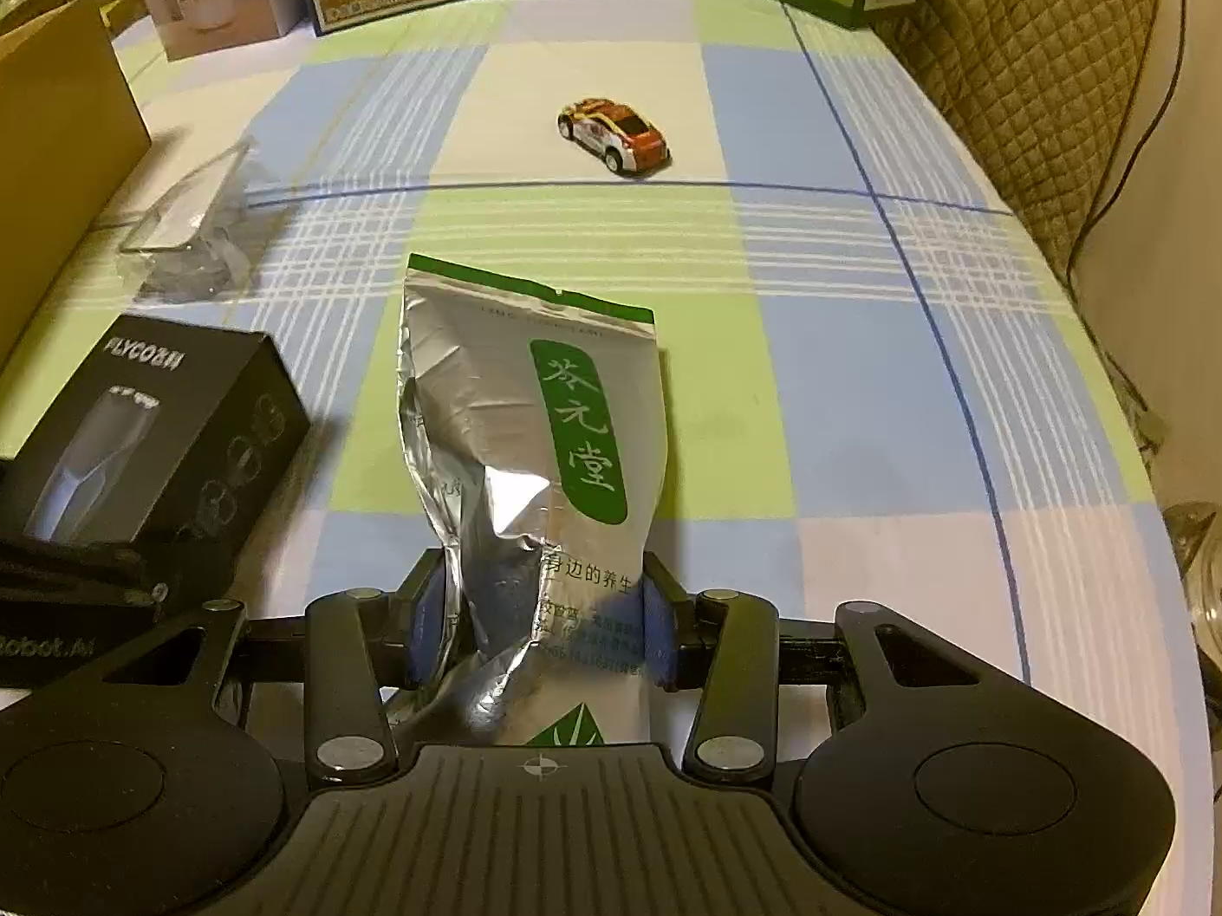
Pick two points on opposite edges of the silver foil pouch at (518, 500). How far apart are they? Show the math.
True size ~ 5.0 cm
Endpoints: (421, 499), (655, 503)
Size in the image = sqrt((655 - 421)**2 + (503 - 499)**2) = 234 px
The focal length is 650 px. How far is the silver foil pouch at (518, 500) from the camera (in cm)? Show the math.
Distance = focal length * true size / size in the image = 650 * 5.0 / 234 = 13.9 cm
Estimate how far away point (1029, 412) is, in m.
0.201
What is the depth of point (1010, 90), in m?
0.535
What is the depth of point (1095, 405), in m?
0.199
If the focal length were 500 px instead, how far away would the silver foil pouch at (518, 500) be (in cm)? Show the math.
Distance = focal length * true size / size in the image = 500 * 5.0 / 234 = 10.7 cm
